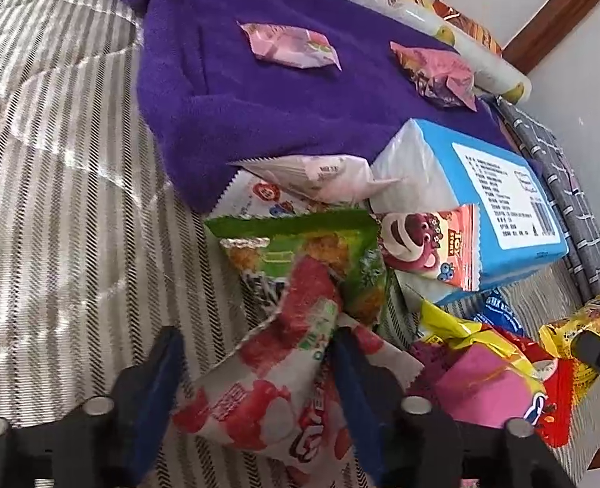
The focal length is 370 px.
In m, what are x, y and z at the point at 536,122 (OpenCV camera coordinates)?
(0.397, -0.197, 0.490)

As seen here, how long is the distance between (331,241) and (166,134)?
0.254ft

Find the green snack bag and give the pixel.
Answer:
[311, 252]

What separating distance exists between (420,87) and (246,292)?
0.288m

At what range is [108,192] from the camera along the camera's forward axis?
141 millimetres

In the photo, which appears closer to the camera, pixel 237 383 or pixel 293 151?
pixel 237 383

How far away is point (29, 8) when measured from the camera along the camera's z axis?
0.544 ft

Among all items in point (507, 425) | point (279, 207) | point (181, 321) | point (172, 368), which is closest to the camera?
point (507, 425)

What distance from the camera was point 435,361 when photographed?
0.142 metres

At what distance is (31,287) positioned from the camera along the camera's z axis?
0.108 meters

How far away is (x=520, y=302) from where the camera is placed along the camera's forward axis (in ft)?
0.845

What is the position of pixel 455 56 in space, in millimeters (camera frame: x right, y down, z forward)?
(161, -184, 310)

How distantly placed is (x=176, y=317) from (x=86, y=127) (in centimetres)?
10.4

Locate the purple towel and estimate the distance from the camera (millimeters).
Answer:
(263, 114), 152 millimeters

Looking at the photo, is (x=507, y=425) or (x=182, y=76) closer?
(x=507, y=425)

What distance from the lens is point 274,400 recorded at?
10.2 centimetres

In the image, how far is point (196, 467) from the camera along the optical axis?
10.7cm

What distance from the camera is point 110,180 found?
144mm

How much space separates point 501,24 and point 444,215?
27.92 inches

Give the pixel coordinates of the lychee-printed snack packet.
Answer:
[263, 401]
